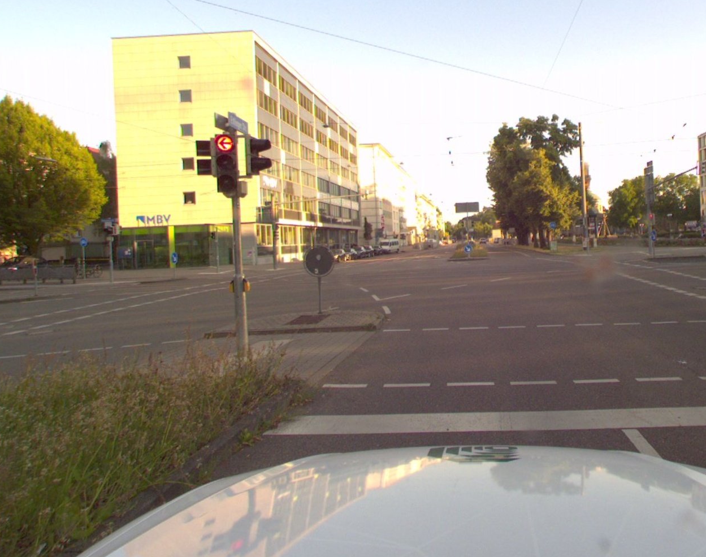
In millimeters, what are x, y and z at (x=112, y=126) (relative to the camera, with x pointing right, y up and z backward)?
(-22536, 14882, -58790)

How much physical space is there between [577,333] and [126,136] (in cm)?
5778

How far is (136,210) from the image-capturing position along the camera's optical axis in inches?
2322

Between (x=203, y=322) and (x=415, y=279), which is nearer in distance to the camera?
(x=203, y=322)

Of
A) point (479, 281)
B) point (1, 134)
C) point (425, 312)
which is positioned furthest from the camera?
point (1, 134)

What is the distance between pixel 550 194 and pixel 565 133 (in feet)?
44.7

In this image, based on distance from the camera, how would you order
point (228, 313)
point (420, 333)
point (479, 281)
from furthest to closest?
point (479, 281) → point (228, 313) → point (420, 333)

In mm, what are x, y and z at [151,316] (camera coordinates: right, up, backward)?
(-4997, -932, -15905)

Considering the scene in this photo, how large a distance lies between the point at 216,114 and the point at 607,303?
363 inches

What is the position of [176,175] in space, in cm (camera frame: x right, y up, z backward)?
(-1633, 1007, -5773)

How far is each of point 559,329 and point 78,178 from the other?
54.7m

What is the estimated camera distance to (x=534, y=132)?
205 ft

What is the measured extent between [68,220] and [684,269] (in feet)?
173

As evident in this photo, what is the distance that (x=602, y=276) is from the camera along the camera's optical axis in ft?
60.0

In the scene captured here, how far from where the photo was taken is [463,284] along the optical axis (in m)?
18.1

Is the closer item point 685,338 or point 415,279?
point 685,338

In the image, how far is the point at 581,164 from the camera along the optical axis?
48.3 m

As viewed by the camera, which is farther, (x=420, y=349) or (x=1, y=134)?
(x=1, y=134)

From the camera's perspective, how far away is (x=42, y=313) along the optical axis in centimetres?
1872

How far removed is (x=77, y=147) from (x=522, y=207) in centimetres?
4541

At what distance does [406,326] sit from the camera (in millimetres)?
10266

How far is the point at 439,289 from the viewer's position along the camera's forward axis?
56.4 ft

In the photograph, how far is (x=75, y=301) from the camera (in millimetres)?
22010
